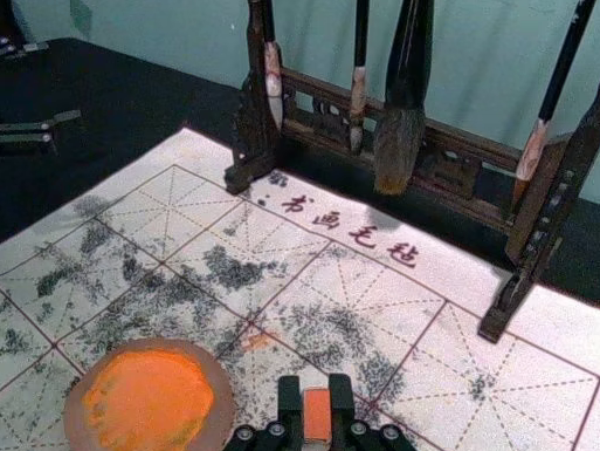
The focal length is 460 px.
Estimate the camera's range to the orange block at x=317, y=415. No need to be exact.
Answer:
Estimated at 6 in.
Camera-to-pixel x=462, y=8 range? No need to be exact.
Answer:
15 in, roughly.
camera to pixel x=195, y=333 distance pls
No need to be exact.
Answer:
Maybe 13 in.
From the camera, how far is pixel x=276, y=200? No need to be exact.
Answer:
Looks like 17 in.
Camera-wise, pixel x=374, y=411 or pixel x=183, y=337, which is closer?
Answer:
Pixel x=374, y=411 is closest.
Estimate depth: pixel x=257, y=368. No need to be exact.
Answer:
Roughly 12 in from the viewpoint.
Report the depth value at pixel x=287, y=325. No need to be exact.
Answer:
About 13 in.
